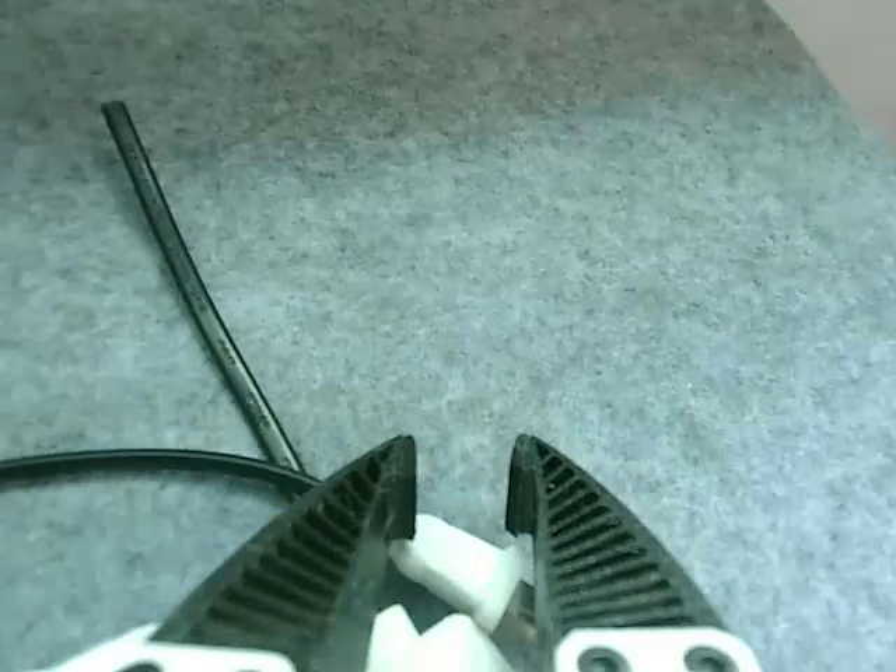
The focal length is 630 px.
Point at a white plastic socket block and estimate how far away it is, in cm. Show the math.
Pixel: (473, 574)
Edges: (437, 595), (477, 538)
Apparent size = √((477 - 437)² + (595 - 538)²) = 70 px
Real size ≈ 1.3 cm
Distance = focal length · real size / apparent size = 630 · 1.3 / 70 = 11.7 cm
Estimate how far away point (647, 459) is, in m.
0.171
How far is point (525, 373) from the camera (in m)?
0.174
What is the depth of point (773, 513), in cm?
17.3
